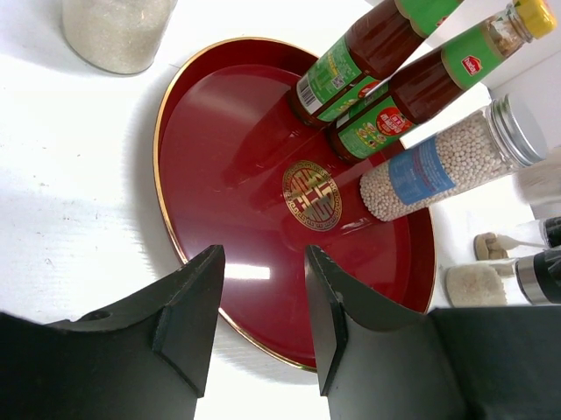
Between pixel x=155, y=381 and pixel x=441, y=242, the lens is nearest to pixel x=155, y=381.
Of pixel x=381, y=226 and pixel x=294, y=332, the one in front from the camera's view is pixel x=294, y=332.
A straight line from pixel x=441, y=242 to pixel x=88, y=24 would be 0.42 m long.
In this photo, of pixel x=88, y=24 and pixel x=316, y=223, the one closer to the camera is pixel x=88, y=24.
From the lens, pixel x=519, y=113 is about 0.25 m away.
